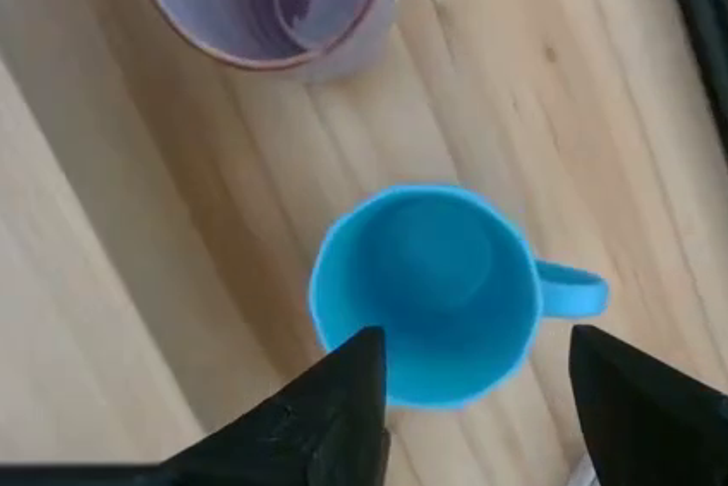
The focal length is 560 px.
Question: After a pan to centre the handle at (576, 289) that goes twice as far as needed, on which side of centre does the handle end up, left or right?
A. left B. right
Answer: A

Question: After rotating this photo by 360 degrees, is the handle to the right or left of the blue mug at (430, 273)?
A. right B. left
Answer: A

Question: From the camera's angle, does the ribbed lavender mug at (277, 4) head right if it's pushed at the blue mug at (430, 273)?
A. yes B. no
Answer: A

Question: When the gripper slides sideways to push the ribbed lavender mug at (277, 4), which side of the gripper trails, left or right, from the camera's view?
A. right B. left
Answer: A

